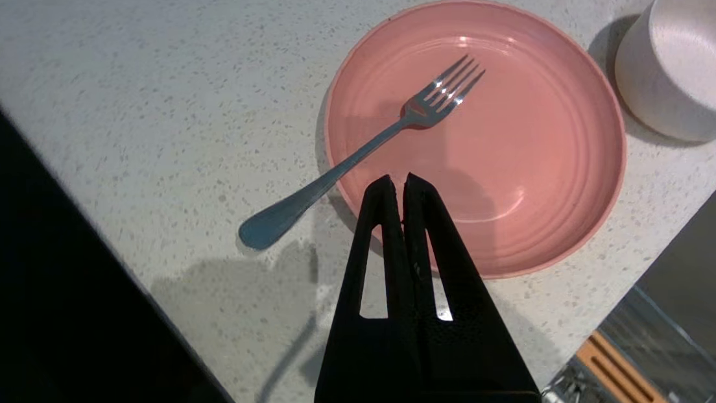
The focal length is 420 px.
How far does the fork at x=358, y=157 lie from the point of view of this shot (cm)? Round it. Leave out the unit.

27

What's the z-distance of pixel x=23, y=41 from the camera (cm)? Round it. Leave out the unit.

31

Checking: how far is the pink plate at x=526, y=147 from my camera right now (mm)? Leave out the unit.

287

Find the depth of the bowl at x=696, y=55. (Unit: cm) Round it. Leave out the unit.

31

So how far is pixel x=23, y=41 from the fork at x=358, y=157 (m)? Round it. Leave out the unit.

0.26

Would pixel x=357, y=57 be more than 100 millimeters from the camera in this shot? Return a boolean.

true

